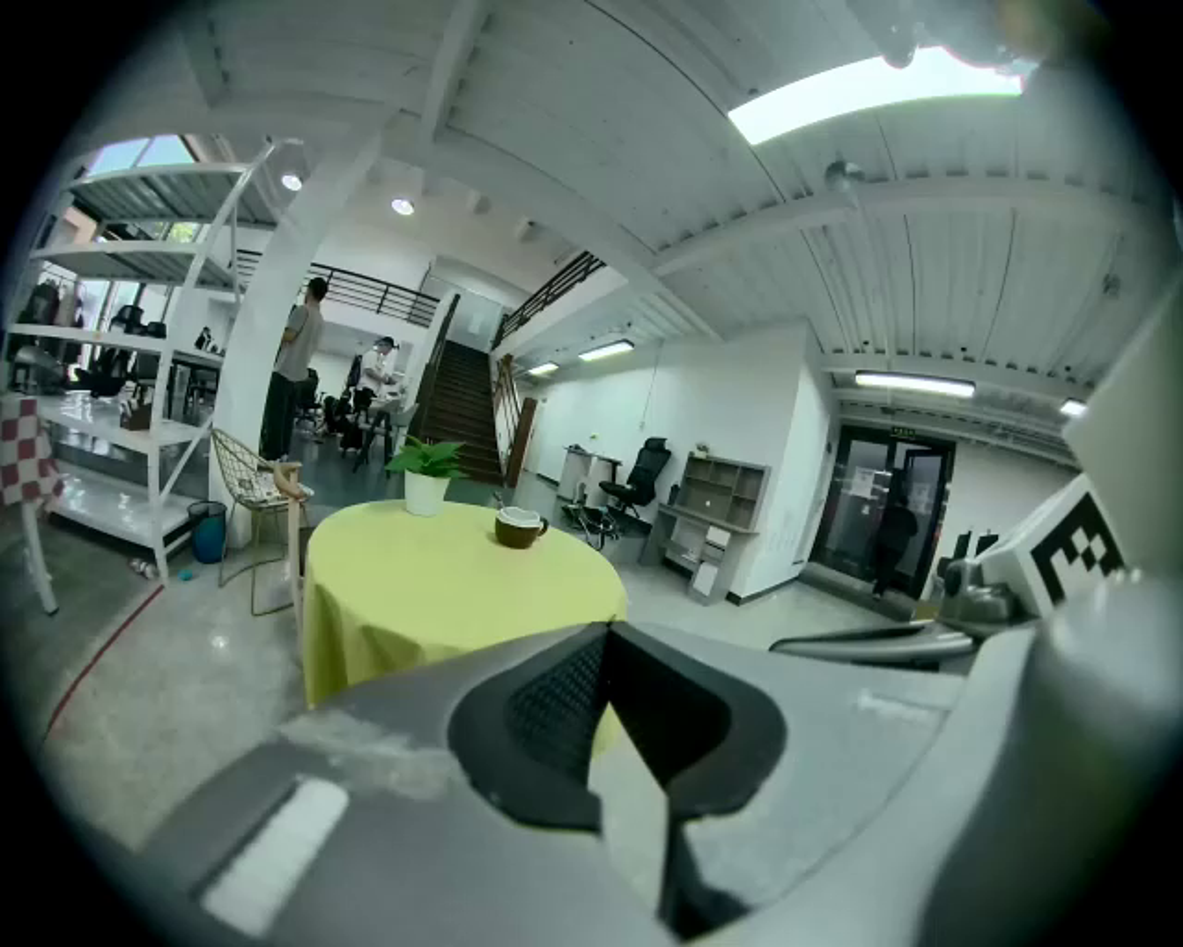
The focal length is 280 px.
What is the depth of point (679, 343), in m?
3.134
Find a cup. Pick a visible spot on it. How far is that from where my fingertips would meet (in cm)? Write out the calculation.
Where the fingertips would meet: pixel (614, 604), depth ≈ 11.0 cm
Cup: pixel (520, 528), depth ≈ 56.1 cm
Ahead = object depth - fingertip depth = 56.1 - 11.0 = 45.1 cm
Right of the fingertips ≈ -16.3 cm
Down from the fingertips ≈ 5.4 cm
Total distance = √(ahead² + right² + down²) = √(45.1² + (-16.3)² + 5.4²) = 48.3 cm
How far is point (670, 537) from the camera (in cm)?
282.5
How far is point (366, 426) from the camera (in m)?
2.365
